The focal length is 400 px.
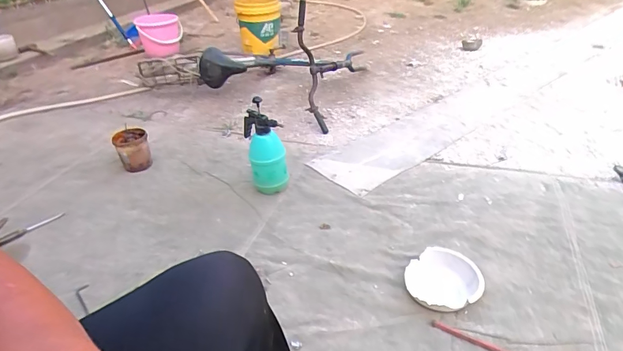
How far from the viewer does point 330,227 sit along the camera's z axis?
3.940 feet

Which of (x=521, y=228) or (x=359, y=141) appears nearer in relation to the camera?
(x=521, y=228)

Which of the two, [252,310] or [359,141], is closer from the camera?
[252,310]

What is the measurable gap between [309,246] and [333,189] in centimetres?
28.4

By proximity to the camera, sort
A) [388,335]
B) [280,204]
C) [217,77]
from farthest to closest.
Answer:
[217,77] > [280,204] > [388,335]

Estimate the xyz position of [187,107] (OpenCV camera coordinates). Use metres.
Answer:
(-0.657, -0.360, 2.119)

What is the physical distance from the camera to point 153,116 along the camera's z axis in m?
2.009

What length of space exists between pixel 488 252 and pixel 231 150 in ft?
3.369

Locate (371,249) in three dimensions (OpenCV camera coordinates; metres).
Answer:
(0.165, 0.203, 1.105)

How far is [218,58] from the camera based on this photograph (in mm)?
2029

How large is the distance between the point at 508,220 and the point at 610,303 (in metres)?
0.322

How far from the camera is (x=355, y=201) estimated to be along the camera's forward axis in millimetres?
1296

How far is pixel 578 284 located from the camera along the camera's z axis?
0.963m

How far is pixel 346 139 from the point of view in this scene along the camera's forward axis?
163.5 centimetres

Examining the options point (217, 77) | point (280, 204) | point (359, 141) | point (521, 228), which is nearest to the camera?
point (521, 228)

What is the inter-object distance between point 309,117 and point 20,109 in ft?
5.280

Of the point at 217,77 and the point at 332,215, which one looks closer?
the point at 332,215

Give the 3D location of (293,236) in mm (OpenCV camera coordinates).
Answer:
(-52, 181, 1190)

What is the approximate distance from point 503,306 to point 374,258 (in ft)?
1.078

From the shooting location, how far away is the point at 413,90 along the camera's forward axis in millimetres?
2021

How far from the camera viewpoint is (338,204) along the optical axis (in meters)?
1.289

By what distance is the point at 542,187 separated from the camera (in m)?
1.262

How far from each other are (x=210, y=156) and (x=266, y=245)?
641mm
